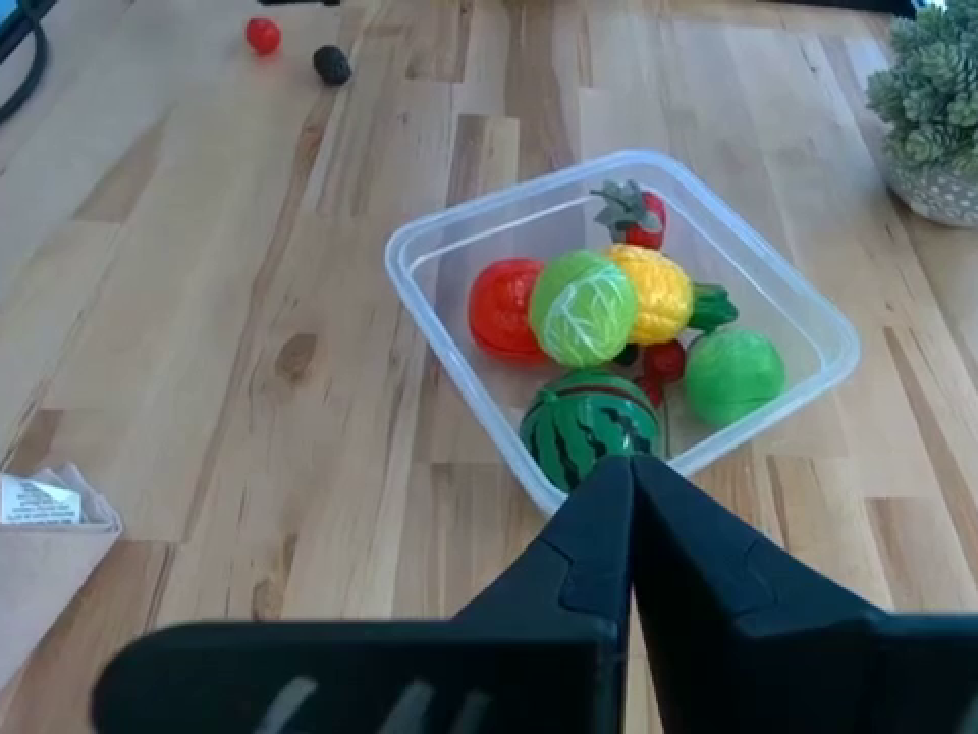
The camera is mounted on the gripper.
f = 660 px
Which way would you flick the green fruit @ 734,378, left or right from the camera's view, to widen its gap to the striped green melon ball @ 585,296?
right
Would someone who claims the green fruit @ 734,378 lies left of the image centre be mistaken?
yes
